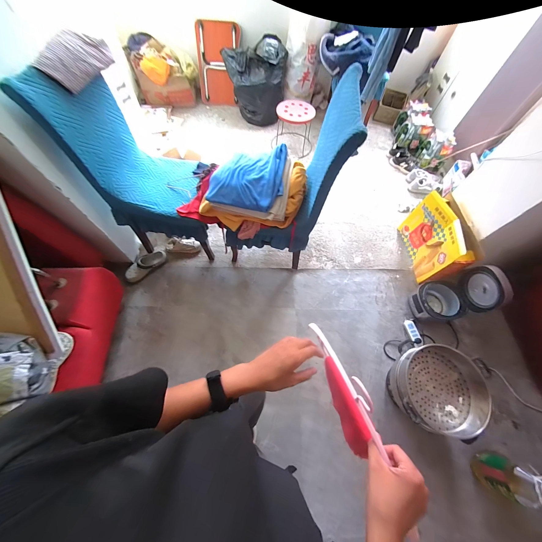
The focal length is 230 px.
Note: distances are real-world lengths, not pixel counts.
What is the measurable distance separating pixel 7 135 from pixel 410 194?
225.0 cm

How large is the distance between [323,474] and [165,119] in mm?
2766

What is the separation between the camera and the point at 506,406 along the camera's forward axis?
1327 millimetres

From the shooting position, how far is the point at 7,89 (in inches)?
27.56

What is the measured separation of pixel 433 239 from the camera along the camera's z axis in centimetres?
146.7

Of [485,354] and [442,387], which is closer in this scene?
[442,387]

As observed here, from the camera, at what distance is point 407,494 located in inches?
12.38

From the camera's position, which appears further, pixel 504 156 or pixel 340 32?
pixel 340 32

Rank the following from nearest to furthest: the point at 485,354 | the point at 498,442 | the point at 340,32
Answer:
the point at 498,442
the point at 485,354
the point at 340,32

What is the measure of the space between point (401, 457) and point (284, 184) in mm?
971

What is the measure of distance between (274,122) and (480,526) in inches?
116.05

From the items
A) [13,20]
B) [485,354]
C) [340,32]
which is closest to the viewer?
[13,20]

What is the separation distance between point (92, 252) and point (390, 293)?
6.014 feet

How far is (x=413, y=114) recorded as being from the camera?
1.900 metres

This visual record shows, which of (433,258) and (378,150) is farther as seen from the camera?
(378,150)

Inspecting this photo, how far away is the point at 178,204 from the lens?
3.948 ft

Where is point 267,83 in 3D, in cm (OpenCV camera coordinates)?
(-3.1, -154.6, 191.6)

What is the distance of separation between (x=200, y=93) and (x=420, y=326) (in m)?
2.671

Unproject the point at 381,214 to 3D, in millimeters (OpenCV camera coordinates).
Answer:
(854, -435, 1795)

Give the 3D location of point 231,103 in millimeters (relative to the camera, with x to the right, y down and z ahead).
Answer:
(-380, -1590, 2217)

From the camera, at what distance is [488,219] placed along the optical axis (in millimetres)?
1272

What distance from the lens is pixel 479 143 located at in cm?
165.2

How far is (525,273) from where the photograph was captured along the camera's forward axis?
1286 millimetres
